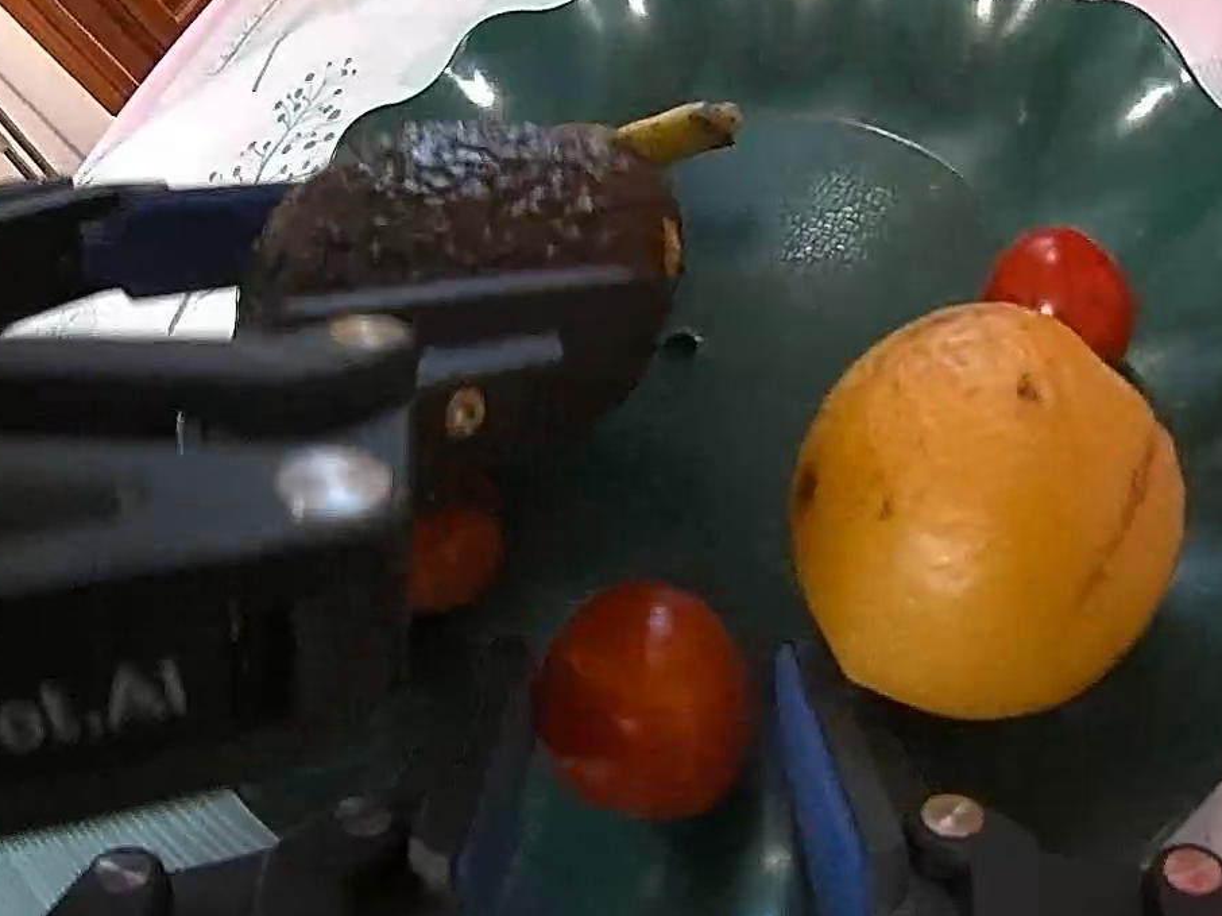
The dark green scalloped plate at pixel column 931, row 103 would linger in the frame longest under a pan in which direction, left or right?
right

A person stands opposite the camera, facing it. Is 'reach left from the smooth round yellow-orange fruit at pixel column 983, row 511' the right advice for getting the glossy red tomato at pixel column 646, row 706?
no

Which would be the incorrect pick if the instruction was 'take the one on the left in this view', the glossy red tomato at pixel column 646, row 706 or the smooth round yellow-orange fruit at pixel column 983, row 511?
the smooth round yellow-orange fruit

